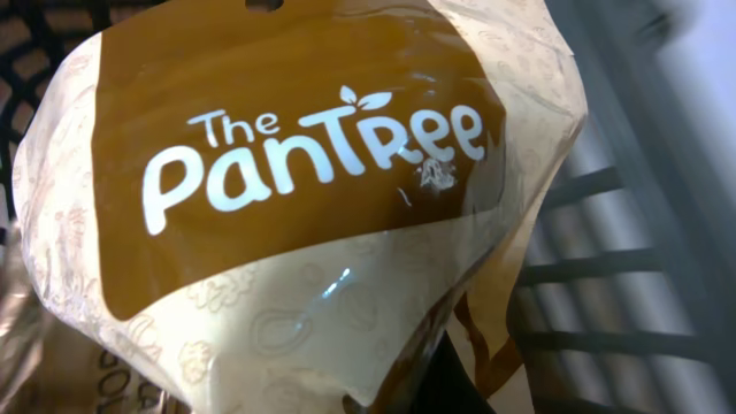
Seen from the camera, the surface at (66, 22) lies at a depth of twenty centimetres.
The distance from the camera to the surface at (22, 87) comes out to twenty-one centimetres.
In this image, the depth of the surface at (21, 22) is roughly twenty centimetres.
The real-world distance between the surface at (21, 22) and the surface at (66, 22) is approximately two centimetres.
